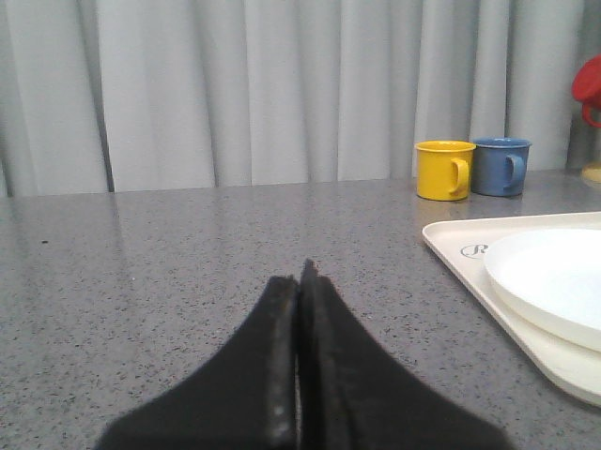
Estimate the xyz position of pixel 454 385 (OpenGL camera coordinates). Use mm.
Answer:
(84, -100, -256)

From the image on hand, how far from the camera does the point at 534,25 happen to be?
2.286 ft

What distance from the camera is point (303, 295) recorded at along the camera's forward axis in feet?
0.371

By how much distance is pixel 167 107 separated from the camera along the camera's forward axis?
0.670 m

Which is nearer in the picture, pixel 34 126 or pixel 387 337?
pixel 387 337

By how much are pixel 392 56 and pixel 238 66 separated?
0.229 metres

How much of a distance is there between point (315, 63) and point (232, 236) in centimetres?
32.3

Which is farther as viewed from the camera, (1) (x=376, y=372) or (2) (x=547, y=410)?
(2) (x=547, y=410)

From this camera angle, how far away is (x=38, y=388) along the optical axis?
0.875 feet

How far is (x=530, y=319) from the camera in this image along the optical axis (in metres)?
0.302

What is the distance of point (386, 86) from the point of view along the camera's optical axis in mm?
694

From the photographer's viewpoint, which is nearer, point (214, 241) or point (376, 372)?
point (376, 372)

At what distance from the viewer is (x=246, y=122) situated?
27.46 inches

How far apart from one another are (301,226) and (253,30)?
306 mm

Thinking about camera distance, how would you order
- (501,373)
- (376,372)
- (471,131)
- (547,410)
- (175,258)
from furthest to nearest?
(471,131) > (175,258) > (501,373) > (547,410) > (376,372)

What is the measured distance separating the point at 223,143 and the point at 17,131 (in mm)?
294

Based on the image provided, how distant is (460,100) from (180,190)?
45.6cm

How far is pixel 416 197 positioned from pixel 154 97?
1.299ft

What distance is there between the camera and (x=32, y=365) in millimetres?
289

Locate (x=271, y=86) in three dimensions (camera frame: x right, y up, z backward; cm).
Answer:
(-4.3, 17.3, -67.6)

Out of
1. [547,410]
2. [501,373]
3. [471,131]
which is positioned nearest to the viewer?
[547,410]

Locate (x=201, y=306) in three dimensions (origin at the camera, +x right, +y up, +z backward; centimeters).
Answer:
(-7.6, -7.8, -35.2)

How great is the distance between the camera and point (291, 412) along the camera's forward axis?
0.064 m
